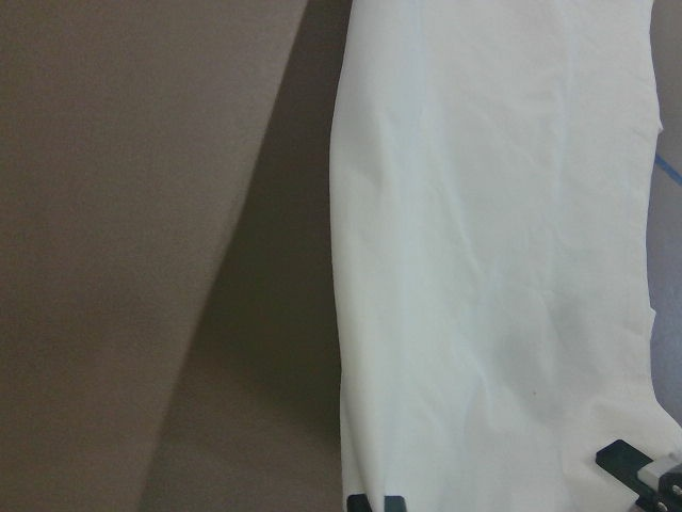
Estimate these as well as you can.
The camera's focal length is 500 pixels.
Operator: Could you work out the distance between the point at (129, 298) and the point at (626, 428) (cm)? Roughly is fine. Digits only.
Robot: 32
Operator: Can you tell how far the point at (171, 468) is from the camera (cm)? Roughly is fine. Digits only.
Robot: 18
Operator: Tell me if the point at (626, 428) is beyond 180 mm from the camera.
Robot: Yep.
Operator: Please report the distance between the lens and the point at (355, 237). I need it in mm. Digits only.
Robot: 187
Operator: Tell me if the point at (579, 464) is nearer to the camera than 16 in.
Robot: Yep.
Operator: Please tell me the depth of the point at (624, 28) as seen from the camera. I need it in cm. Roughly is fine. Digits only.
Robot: 43
